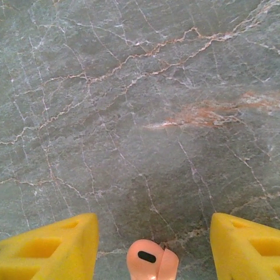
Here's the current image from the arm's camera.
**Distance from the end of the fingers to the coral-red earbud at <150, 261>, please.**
Approx. 0.6 in.

